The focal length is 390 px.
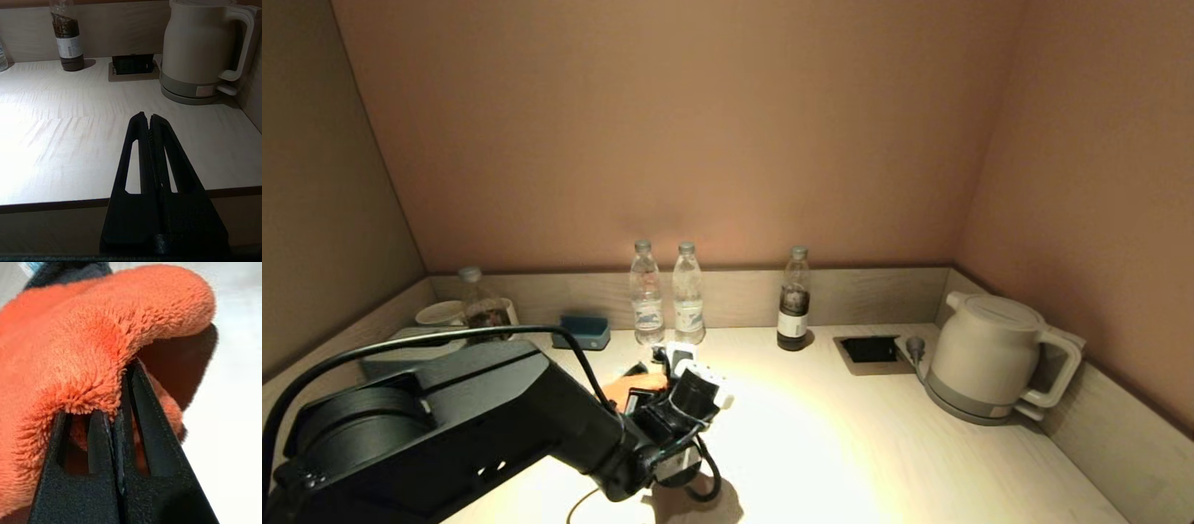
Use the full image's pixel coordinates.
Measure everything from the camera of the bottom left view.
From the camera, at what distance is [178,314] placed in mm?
148

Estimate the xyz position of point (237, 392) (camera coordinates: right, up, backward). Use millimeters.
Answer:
(49, 1, -190)

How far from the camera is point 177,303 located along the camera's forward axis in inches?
5.80

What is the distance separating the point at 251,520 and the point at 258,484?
1.5 cm

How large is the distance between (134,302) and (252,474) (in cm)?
9.0

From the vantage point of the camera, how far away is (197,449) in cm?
18.2

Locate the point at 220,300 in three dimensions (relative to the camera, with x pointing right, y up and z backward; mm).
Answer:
(47, 50, -215)

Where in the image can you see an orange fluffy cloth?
[56,369]

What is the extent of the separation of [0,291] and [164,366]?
0.133 m

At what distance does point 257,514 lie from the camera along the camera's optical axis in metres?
0.166

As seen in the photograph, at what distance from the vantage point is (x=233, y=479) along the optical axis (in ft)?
0.571

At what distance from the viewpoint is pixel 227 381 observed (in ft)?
0.636

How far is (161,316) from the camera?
5.57 inches

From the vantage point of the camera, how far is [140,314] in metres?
0.135
